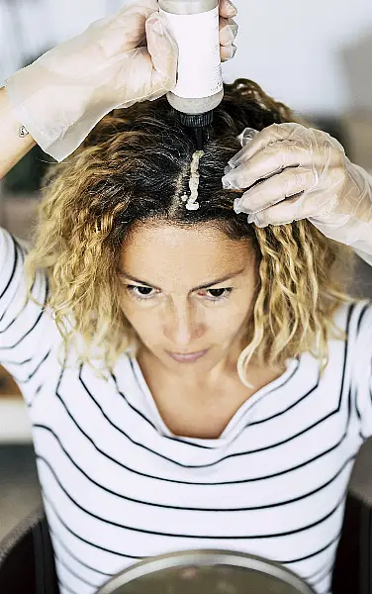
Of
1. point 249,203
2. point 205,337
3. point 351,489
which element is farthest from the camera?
point 351,489

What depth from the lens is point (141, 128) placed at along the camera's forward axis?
37.0 inches

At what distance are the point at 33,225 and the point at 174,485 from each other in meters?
0.39

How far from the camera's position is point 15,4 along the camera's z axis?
1131 mm

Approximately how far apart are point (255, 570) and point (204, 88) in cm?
63

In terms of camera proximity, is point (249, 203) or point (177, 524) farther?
point (177, 524)

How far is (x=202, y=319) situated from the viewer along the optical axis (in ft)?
3.28

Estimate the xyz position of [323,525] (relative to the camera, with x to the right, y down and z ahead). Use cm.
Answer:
(18, 31, 113)

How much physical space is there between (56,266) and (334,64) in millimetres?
461

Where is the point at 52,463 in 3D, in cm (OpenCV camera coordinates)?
(-18, 22, 114)

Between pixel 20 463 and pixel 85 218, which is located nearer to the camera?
pixel 85 218

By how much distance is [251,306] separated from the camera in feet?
3.45

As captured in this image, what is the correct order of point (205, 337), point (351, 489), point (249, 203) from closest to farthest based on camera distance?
point (249, 203) → point (205, 337) → point (351, 489)

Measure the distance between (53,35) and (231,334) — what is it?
470mm

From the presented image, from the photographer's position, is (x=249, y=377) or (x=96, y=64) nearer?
(x=96, y=64)

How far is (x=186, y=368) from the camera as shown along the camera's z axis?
43.8 inches

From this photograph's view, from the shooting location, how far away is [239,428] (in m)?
1.09

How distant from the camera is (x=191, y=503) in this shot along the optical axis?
3.61 feet

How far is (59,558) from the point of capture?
3.89 ft

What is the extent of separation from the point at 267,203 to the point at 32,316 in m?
0.38

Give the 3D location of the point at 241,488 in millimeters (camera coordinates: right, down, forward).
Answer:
(73, 249, 1098)

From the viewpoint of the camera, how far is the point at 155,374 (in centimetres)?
113

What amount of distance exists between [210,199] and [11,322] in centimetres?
31
